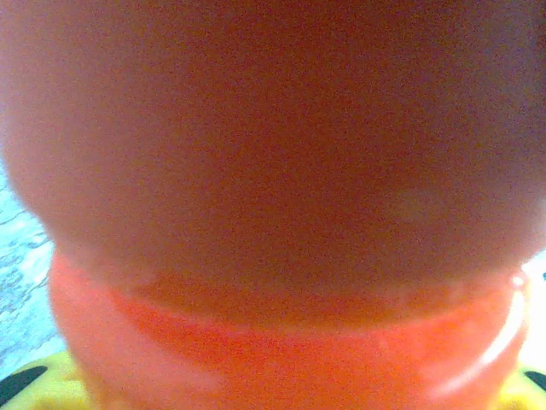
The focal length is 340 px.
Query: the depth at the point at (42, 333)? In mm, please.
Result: approximately 296 mm
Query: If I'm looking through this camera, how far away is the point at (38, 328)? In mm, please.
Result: approximately 298 mm
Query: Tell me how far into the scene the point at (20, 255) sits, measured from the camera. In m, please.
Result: approximately 0.342 m
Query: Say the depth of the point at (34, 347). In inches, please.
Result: approximately 11.3 in
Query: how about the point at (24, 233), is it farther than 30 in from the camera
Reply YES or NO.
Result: NO
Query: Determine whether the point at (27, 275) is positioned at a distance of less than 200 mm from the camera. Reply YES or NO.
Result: NO
